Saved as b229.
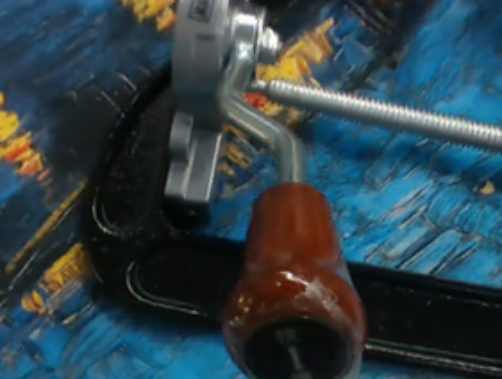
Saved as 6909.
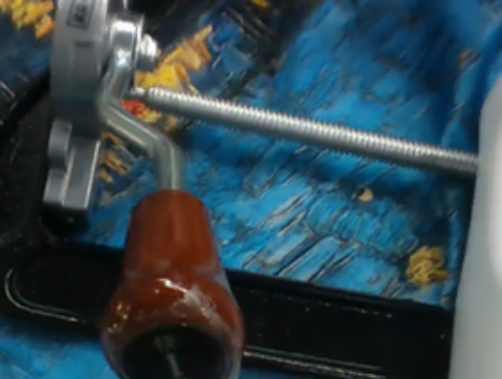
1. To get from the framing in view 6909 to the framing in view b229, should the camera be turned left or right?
Left
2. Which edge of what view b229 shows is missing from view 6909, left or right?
Left
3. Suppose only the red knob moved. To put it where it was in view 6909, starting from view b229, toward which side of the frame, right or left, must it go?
Left
